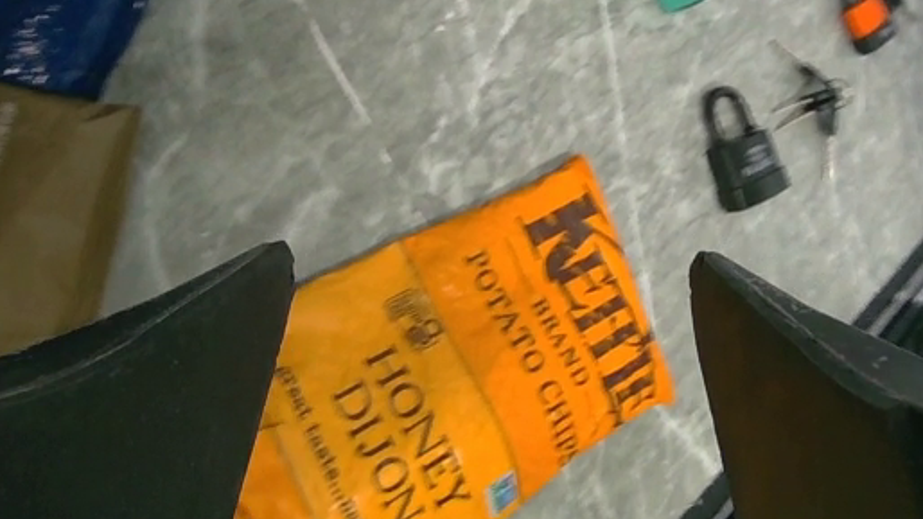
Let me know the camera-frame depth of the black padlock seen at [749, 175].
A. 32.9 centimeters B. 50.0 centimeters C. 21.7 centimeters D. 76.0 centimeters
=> B. 50.0 centimeters
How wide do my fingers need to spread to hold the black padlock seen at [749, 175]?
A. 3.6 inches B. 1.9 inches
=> B. 1.9 inches
